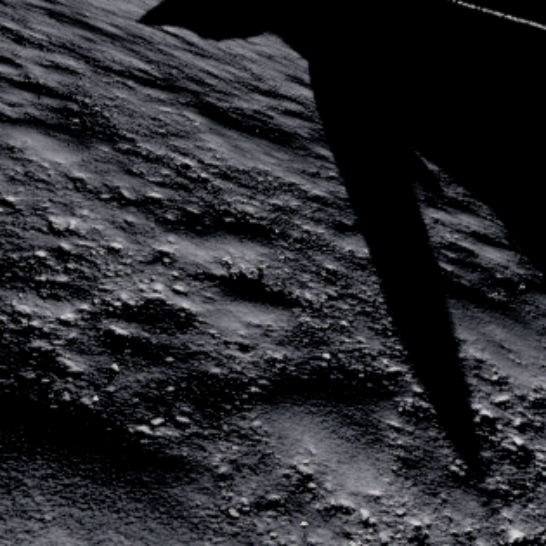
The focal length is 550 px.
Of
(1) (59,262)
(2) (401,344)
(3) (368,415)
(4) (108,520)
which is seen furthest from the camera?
(2) (401,344)

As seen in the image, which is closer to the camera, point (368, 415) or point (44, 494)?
point (44, 494)

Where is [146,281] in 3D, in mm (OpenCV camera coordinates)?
(-883, 57, 4304)

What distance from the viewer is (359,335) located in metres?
4.46

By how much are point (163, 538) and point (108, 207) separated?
3.13m

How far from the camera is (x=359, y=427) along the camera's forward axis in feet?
11.7

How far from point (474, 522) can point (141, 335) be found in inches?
92.6

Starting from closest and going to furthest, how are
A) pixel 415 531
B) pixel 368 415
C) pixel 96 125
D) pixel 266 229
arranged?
pixel 415 531
pixel 368 415
pixel 266 229
pixel 96 125

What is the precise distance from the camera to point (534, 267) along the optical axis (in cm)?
691

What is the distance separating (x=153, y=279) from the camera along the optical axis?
14.3ft

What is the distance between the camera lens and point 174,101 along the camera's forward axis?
8.20 metres

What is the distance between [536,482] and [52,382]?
3.06m

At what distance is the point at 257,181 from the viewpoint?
6.57 meters

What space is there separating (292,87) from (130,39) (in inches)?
122

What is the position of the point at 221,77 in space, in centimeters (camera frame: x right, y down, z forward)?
(-86, -357, 1029)

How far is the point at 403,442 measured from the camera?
3.55m

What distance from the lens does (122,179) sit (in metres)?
5.60

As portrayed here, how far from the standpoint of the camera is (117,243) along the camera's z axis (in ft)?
15.2

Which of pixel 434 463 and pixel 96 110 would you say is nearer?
pixel 434 463

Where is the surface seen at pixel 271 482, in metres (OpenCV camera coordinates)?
(0.02, 1.12, 3.05)

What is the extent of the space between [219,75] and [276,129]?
8.09ft

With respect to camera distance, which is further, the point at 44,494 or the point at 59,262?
the point at 59,262

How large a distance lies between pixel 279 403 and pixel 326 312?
47.8 inches
